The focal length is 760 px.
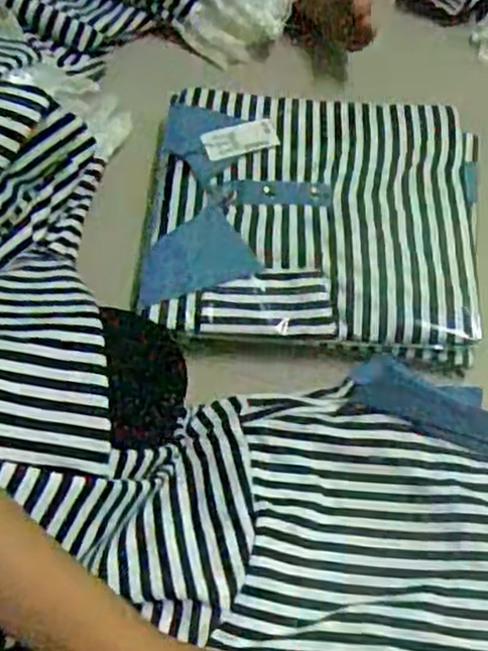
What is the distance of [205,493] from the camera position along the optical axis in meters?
0.563

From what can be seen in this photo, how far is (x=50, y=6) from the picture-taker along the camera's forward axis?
0.779 meters

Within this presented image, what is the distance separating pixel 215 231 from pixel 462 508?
30.5cm

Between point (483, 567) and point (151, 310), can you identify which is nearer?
point (483, 567)

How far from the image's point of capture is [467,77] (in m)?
0.876

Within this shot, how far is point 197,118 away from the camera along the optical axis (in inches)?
28.43

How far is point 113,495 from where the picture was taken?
51.0cm

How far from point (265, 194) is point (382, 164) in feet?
0.385

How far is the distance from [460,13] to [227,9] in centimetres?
28.1

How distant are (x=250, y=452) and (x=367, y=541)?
0.108 metres

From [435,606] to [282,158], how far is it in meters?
0.398

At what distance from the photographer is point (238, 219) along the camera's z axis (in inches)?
26.06

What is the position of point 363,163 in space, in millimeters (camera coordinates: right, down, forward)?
(113, -152, 700)

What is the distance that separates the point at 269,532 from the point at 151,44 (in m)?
0.543

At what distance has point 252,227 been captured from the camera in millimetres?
660

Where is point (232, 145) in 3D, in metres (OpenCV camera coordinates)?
(-0.009, -0.165, 0.697)

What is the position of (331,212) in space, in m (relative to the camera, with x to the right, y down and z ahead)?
(0.077, -0.099, 0.656)

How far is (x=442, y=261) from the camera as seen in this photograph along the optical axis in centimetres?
64.9

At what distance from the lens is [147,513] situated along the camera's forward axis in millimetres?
552
